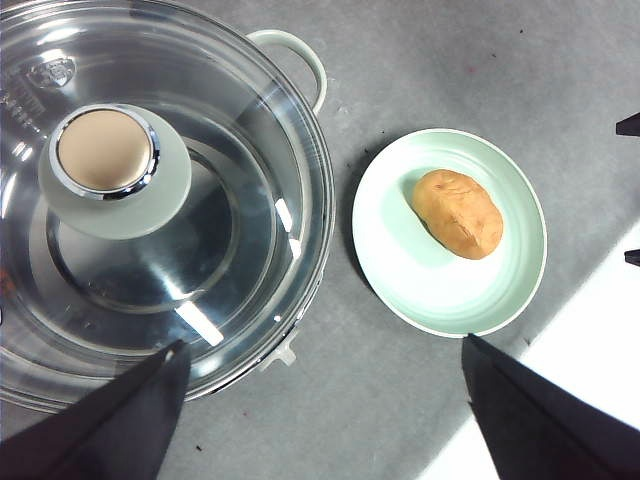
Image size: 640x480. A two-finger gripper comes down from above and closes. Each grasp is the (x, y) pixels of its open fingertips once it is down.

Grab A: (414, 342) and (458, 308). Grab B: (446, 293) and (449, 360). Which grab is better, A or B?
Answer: B

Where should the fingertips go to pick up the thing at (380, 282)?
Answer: [[425, 125], [432, 164]]

